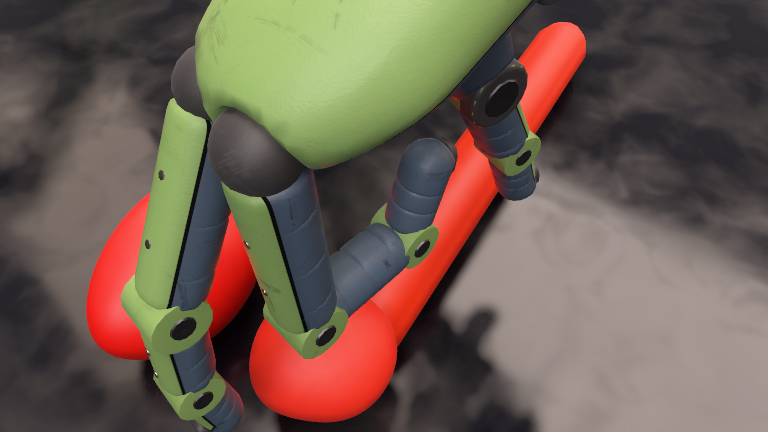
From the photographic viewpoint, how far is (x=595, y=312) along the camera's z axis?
259 mm

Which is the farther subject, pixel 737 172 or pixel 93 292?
pixel 737 172

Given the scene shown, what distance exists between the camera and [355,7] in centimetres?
8.9

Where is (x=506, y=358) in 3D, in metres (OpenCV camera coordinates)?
(0.052, 0.060, 0.246)

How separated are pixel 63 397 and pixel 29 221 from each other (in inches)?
4.08

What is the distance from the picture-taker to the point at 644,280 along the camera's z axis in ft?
0.881

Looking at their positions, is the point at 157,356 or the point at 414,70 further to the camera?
the point at 157,356

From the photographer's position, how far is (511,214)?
29.3 centimetres

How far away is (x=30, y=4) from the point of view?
416 mm

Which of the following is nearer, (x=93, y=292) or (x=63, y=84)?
(x=93, y=292)

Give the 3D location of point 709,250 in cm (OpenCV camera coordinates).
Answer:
(15.6, 1.6, 27.8)

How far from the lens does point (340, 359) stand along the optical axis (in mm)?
202

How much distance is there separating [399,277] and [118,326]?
10.8 centimetres

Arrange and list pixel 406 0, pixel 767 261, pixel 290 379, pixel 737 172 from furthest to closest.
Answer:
pixel 737 172, pixel 767 261, pixel 290 379, pixel 406 0

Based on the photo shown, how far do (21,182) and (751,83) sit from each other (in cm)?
42.3

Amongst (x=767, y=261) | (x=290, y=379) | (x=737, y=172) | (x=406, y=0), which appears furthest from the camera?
(x=737, y=172)

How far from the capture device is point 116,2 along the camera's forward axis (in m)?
0.416

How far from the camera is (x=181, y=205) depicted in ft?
0.389

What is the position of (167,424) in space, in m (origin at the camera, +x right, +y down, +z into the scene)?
(-0.086, 0.083, 0.232)

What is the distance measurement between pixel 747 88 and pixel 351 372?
30.1 centimetres

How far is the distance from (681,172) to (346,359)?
0.701 ft

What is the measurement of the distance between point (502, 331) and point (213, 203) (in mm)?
168

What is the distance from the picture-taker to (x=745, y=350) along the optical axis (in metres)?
0.247
